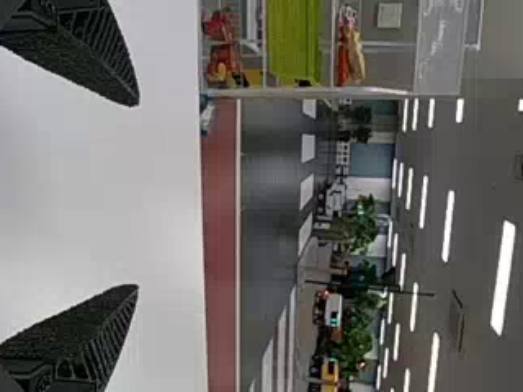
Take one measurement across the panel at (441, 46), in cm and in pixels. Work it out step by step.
True size ≈ 19.6 cm
Edge pixels: (417, 44), (463, 48)
Apparent size = √((463 − 417)² + (48 − 44)²) = 46 px
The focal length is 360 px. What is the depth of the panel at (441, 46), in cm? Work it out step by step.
Depth = focal length × true size ÷ apparent size = 360 × 19.6 ÷ 46 = 153.4 cm
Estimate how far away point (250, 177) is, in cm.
355.3
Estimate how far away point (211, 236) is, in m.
2.72
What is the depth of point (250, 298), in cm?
372.8
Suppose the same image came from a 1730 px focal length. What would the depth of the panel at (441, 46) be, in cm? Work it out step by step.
Depth = focal length × true size ÷ apparent size = 1730 × 19.6 ÷ 46 = 737.1 cm
